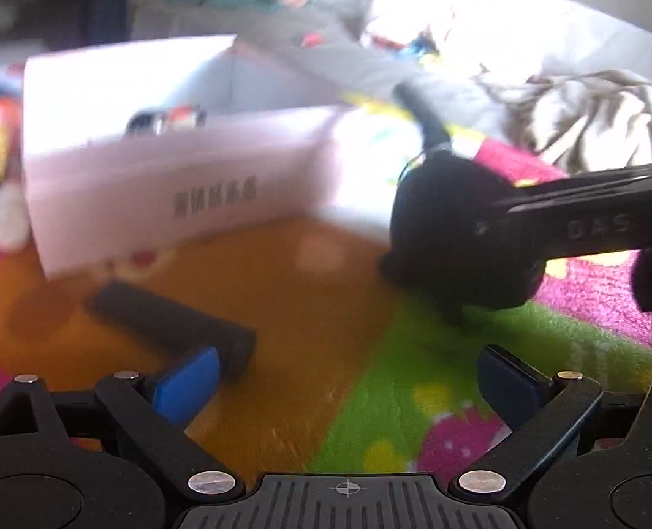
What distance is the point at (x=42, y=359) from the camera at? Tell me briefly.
The point at (x=42, y=359) is at a depth of 16.5cm.
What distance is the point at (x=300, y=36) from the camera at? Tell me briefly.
The point at (x=300, y=36) is at a depth of 109.5cm.
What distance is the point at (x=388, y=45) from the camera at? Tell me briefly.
The point at (x=388, y=45) is at a depth of 110.6cm.
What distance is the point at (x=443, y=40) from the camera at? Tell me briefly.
The point at (x=443, y=40) is at a depth of 101.4cm.
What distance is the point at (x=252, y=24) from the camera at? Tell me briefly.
The point at (x=252, y=24) is at a depth of 116.8cm.
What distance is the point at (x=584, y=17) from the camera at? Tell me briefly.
The point at (x=584, y=17) is at a depth of 95.2cm.
